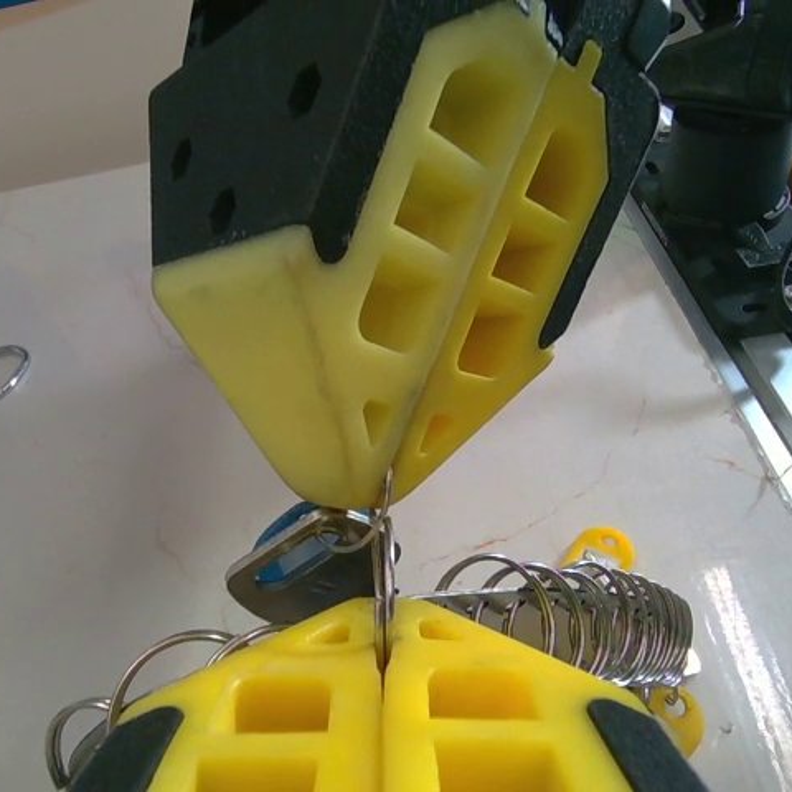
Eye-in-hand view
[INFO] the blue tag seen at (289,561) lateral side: Left.
